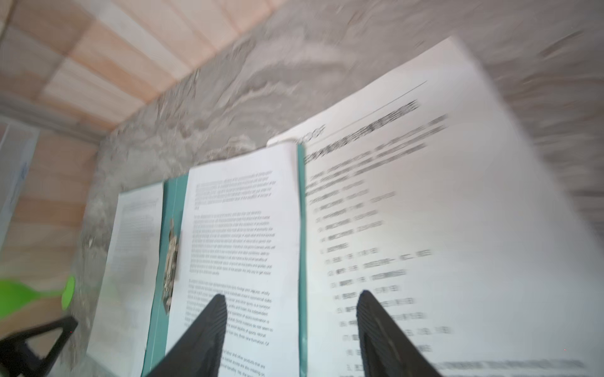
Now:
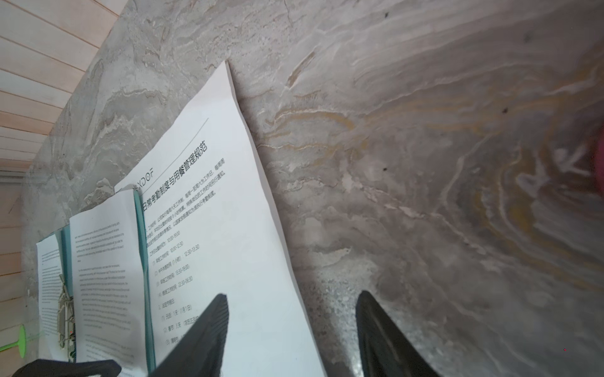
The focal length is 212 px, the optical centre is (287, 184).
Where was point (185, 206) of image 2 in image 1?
[374, 158]
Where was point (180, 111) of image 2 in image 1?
[372, 78]
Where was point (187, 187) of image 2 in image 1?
[380, 141]
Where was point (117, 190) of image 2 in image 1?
[271, 144]
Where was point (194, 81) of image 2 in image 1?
[397, 54]
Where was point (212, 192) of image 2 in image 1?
[421, 145]
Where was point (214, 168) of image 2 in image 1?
[428, 123]
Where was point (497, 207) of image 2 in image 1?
out of view
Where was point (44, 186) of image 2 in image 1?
[139, 144]
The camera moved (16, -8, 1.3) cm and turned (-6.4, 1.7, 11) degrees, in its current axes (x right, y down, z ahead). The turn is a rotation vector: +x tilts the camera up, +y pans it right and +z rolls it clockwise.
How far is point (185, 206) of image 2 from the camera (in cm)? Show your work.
Match in image 1: (374, 158)
Lens distortion: small
With the camera's turn undone = (374, 158) rotated by (6.4, -1.7, -11) degrees = (360, 118)
Disparity in x = 360 - 185 = 175 px
Pixels from centre = 360 - 287 = 73 px
Depth = (focal length · move right - pixels from centre · move ahead) / disparity = (212 · 16 - 73 · 1.3) / 175 = (3392 - 94.9) / 175 = 3297.1 / 175 = 18.8 cm
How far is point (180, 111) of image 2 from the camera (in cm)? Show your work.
Match in image 1: (372, 78)
Lens distortion: small
With the camera's turn undone = (372, 78) rotated by (6.4, -1.7, -11) degrees = (345, 33)
Disparity in x = 345 - 180 = 165 px
Pixels from centre = 345 - 287 = 58 px
Depth = (focal length · move right - pixels from centre · move ahead) / disparity = (212 · 16 - 58 · 1.3) / 165 = (3392 - 75.4) / 165 = 3316.6 / 165 = 20.1 cm
